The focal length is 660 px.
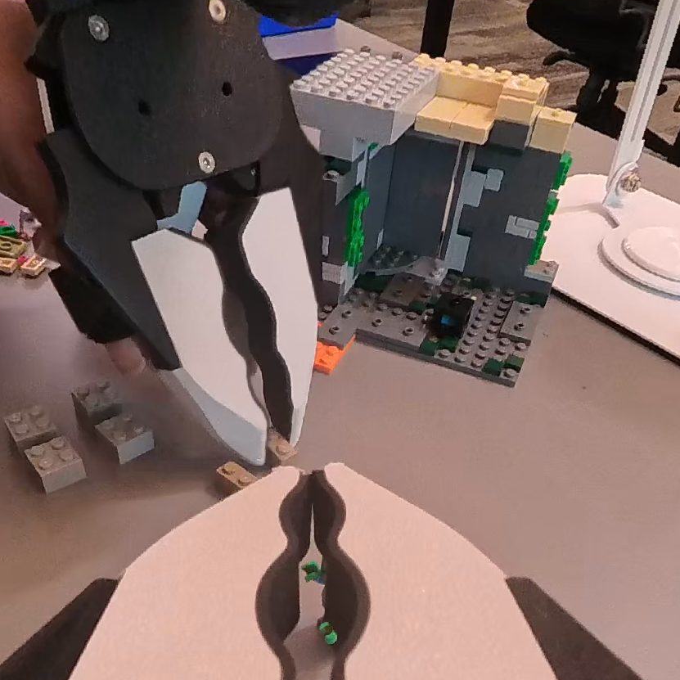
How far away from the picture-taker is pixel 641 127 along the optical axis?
18.22 inches

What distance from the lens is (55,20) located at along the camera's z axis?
199mm

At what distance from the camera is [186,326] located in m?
0.222

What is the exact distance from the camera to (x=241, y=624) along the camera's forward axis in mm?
80

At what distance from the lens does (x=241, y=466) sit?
0.840ft
